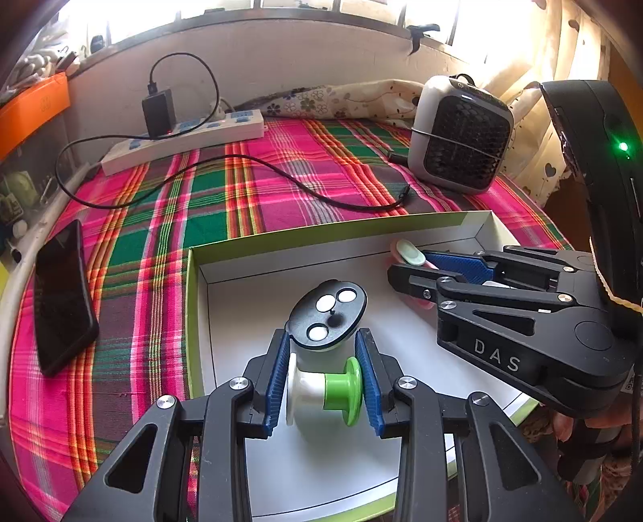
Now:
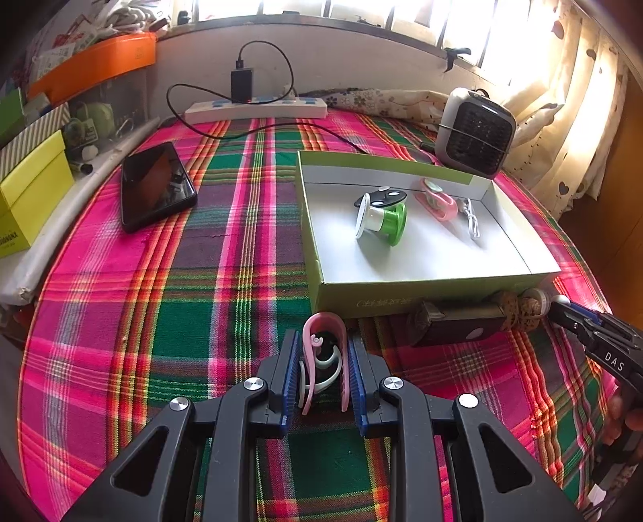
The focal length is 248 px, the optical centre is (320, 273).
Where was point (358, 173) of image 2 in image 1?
[290, 255]
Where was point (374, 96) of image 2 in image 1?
[325, 96]
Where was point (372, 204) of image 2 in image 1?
[309, 337]
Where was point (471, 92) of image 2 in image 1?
[453, 81]
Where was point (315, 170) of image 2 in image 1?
[222, 267]
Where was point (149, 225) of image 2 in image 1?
[63, 369]
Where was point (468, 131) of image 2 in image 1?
[452, 137]
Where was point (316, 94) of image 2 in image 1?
[255, 103]
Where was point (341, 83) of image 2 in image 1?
[283, 85]
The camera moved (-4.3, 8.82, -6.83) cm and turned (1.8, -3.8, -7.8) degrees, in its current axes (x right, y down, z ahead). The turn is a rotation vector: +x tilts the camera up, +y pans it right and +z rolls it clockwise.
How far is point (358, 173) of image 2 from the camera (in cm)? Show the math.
Match in image 1: (290, 255)
Lens distortion: too large to triangulate
Depth: about 22.4 cm
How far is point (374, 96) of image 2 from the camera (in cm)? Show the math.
Match in image 1: (325, 96)
Lens distortion: too large to triangulate
Depth: about 41.3 cm
